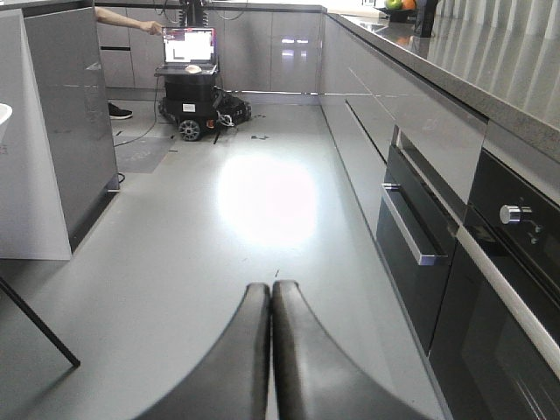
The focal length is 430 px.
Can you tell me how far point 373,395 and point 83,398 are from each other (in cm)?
129.7

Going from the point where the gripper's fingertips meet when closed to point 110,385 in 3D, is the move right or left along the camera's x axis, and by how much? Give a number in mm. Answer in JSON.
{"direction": "left", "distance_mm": 431}

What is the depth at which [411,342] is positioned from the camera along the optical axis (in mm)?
1358

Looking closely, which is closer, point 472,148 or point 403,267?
point 472,148

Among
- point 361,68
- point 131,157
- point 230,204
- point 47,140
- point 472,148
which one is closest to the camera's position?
point 472,148

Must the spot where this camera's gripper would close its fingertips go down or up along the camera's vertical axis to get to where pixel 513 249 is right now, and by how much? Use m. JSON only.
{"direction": "down", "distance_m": 0.071}

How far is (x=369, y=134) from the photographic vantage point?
1.82m

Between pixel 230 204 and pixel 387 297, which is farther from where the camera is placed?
pixel 230 204

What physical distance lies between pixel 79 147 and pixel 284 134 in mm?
1668

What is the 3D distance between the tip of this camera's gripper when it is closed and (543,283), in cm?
69.6

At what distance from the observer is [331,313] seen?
1.46 metres

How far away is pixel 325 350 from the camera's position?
0.270 feet

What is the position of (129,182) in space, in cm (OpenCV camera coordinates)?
(-76.0, -4.5, 236.2)

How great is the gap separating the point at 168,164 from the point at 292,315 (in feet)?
8.47

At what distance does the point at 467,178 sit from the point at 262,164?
1.78 m

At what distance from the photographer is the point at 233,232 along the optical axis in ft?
6.28

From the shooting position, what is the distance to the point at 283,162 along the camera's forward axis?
266.4 cm

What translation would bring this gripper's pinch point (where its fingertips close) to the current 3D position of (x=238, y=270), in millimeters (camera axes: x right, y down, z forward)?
(-119, 277, 1537)

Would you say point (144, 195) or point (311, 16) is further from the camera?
point (311, 16)

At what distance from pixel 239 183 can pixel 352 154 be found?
24.76 inches

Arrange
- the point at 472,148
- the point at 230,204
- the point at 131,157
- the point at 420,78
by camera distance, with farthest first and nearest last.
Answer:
1. the point at 131,157
2. the point at 230,204
3. the point at 420,78
4. the point at 472,148

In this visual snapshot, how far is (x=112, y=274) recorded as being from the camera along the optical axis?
1.63 metres

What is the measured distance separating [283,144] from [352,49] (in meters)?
0.91

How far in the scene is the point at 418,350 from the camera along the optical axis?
1278mm

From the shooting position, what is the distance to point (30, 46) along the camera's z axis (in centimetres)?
136.6

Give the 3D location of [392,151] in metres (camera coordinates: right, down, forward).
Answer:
(0.422, -0.134, 1.486)

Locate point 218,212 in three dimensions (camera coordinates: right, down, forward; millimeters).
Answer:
(-246, 103, 2080)
